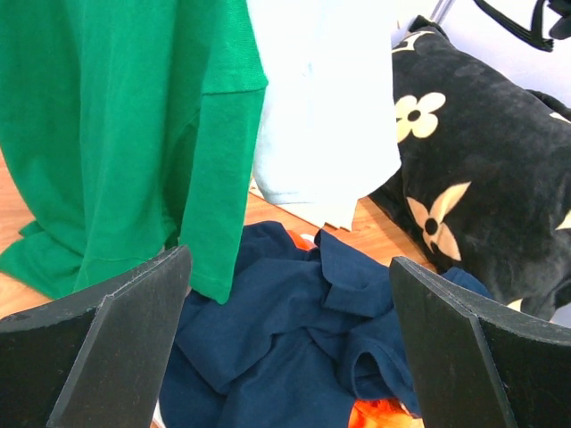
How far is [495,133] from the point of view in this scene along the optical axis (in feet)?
1.881

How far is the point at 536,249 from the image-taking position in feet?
1.732

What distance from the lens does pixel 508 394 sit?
0.221ft

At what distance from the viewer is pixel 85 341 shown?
7.4cm

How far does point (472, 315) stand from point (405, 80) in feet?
2.348

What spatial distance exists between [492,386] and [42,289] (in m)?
0.462

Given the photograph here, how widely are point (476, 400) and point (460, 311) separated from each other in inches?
0.78

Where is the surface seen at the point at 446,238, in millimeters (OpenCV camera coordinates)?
(276, 38, 615)

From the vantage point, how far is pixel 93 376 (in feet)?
0.254

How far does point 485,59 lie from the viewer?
0.793m

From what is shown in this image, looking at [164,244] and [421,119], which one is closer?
[164,244]

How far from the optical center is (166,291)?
0.399 feet

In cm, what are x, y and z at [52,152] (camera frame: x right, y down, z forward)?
(-25.5, -6.9, 36.8)

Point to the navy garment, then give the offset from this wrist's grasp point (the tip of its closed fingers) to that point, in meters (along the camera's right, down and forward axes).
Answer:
(294, 330), offset (0.004, 0.078, 0.148)

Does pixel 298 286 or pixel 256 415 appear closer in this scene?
pixel 256 415

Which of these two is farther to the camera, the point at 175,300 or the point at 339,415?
the point at 339,415

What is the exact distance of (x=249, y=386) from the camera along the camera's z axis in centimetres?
26.2

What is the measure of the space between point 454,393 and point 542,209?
54.6 centimetres

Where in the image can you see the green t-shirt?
(116, 134)
